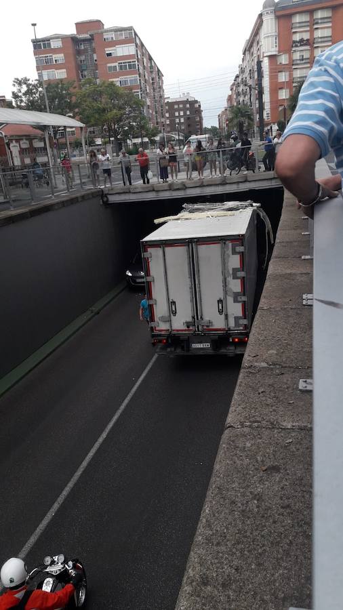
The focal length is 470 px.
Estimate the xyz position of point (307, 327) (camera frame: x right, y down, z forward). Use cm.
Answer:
(145, 23, 505)

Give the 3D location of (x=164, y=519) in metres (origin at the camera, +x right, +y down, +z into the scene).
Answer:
(-0.11, 3.40, 7.52)

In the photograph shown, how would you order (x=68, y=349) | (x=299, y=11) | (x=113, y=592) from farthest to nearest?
(x=299, y=11)
(x=68, y=349)
(x=113, y=592)

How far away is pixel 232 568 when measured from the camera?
2244 mm

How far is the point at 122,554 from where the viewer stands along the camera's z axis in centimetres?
696

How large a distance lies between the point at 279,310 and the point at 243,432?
273 centimetres

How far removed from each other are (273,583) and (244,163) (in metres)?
21.7

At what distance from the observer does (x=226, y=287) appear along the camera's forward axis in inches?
470

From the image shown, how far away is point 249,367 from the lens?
444 centimetres

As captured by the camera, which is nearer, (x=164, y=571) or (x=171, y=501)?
(x=164, y=571)

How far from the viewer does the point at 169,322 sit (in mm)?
12531

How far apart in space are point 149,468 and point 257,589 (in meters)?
7.16

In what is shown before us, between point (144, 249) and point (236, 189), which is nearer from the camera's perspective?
point (144, 249)

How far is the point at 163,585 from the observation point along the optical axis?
6320 millimetres

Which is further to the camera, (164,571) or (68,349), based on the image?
(68,349)

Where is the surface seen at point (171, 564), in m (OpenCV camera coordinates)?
(0.00, 3.63, 6.62)

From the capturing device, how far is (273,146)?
65.3 feet

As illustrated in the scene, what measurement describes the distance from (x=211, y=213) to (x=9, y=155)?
36.4 ft

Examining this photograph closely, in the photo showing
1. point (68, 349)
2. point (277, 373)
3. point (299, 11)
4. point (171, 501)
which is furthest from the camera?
point (299, 11)

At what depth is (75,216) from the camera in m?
19.5

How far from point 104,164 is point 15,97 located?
42.5 meters

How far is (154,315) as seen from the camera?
12.6 metres

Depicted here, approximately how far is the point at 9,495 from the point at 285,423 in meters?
7.04
